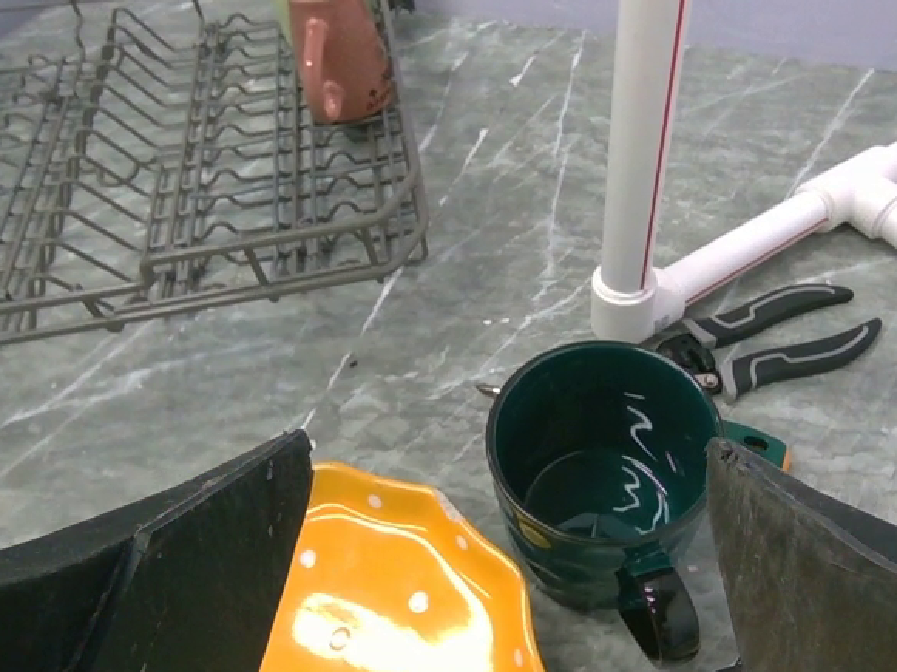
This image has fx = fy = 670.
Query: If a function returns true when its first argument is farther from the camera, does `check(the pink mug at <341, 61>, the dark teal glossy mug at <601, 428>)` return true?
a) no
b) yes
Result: b
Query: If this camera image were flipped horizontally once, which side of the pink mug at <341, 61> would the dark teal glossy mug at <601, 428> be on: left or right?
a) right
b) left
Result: b
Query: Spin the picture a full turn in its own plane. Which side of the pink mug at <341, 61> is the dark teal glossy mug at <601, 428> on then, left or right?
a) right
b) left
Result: a
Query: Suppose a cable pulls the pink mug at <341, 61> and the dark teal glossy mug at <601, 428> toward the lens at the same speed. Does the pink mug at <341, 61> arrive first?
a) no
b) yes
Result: a
